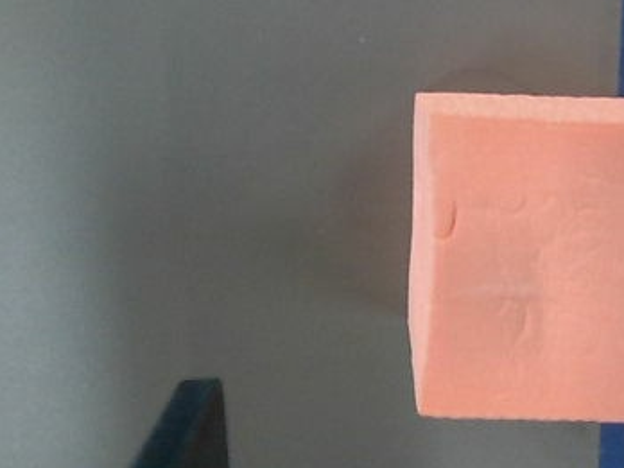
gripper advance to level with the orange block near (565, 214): 1 cm
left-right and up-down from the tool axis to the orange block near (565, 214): Right by 2 cm, up by 3 cm
